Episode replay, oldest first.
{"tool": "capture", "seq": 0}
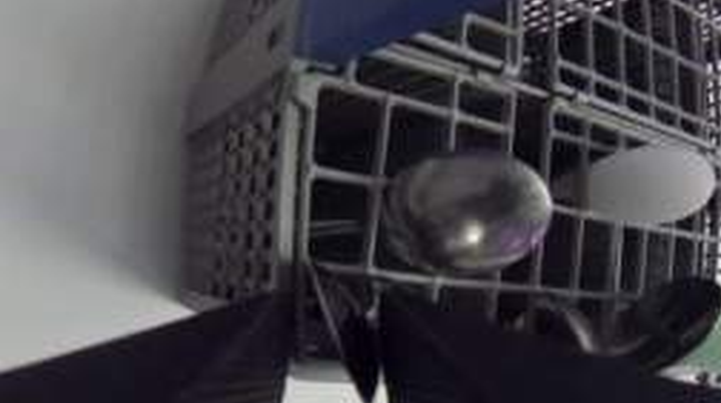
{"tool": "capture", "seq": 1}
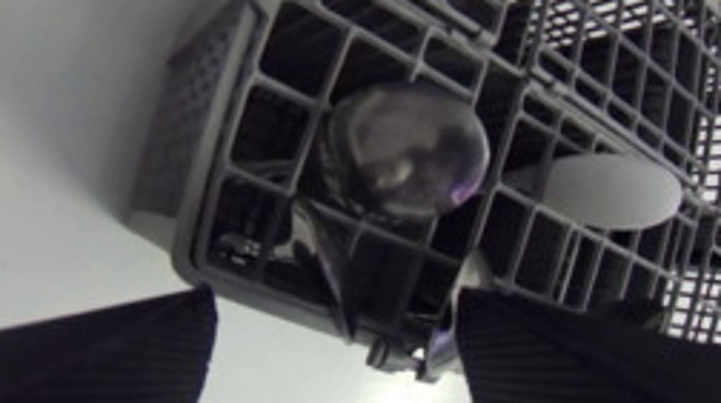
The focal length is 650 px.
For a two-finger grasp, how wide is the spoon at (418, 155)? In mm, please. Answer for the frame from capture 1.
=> Around 33mm, I'd say.
